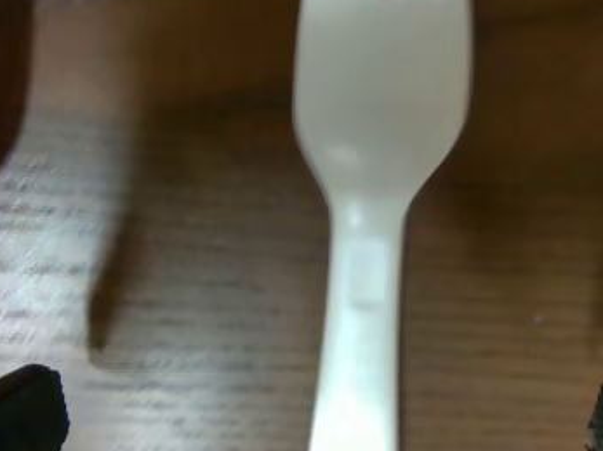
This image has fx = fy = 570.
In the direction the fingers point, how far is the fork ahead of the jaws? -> 2.1 centimetres.
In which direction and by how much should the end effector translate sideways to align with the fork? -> Right by 1.0 centimetres.
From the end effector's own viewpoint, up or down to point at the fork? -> Up.
